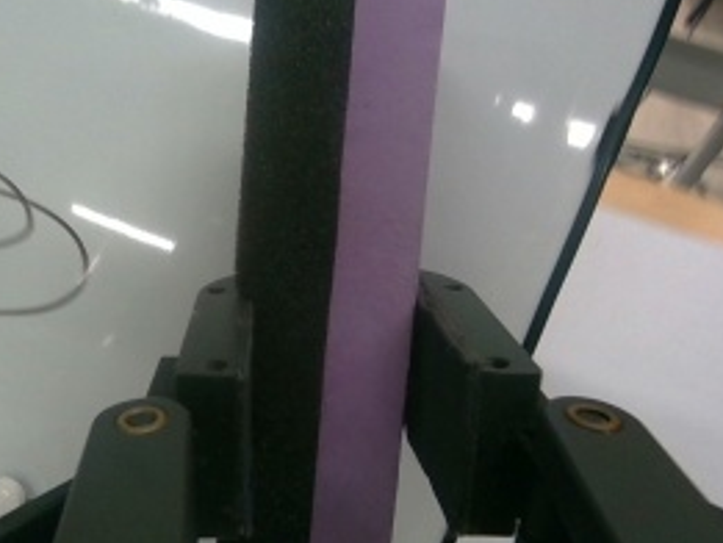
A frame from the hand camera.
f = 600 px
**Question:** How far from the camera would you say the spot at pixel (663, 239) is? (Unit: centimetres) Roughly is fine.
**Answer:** 39 cm.

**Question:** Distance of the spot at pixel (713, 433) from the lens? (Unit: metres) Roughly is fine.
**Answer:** 0.28 m.

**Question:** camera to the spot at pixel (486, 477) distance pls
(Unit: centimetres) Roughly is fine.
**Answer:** 8 cm.

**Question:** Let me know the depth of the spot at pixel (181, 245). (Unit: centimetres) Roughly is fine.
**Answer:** 15 cm.

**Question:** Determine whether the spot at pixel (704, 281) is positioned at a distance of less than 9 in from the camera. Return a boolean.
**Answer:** False

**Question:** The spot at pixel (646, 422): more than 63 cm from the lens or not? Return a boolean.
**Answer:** False

